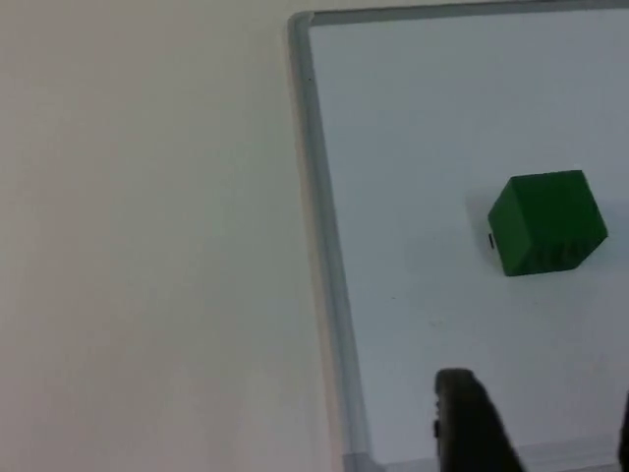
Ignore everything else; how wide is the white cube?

No white cube in view, so I can't say.

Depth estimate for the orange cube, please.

The camera can't see the orange cube from here.

